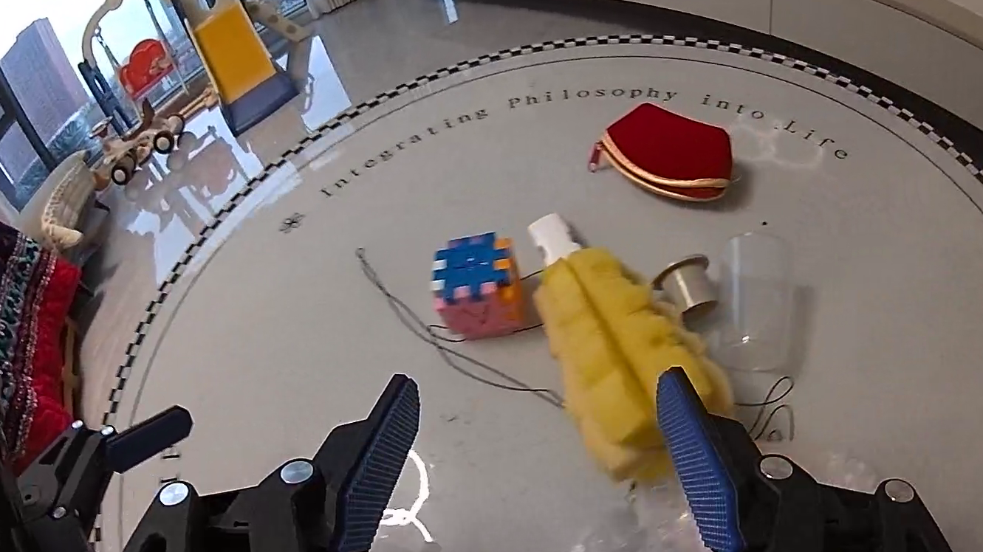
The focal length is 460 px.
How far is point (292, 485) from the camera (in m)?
0.07
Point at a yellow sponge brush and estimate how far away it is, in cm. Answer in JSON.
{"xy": [612, 353], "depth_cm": 15.5}
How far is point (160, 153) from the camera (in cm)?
176.8
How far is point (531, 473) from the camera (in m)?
0.19
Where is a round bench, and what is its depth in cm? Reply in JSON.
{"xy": [908, 227], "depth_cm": 22.6}
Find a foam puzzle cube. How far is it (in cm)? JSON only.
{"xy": [474, 297], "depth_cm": 20.8}
